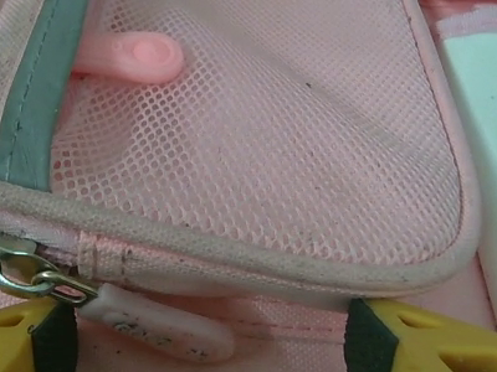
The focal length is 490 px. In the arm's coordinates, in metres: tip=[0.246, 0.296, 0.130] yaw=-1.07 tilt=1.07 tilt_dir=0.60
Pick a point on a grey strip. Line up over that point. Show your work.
Grey strip: pixel (21, 149)
Spot straight below the gripper: (218, 329)
Error right in the picture ≈ -0.028 m
Error up in the picture ≈ 0.023 m
Picture right, in the arm's axes = (cos(yaw), sin(yaw)) = (cos(-1.07), sin(-1.07)) = (0.480, -0.877)
Picture up, in the arm's axes = (-sin(yaw), cos(yaw)) = (0.877, 0.480)
Move = error right × picture right + error up × picture up = -0.028 × (0.480, -0.877) + 0.023 × (0.877, 0.480) = (0.007, 0.036) m
New position = tip + move = (0.246, 0.296) + (0.007, 0.036) = (0.253, 0.332) m
Length of the move = √(0.007² + 0.036²) = 0.037 m
Lined up already (within 0.02 m)? 0.037 ≥ 0.02, so no
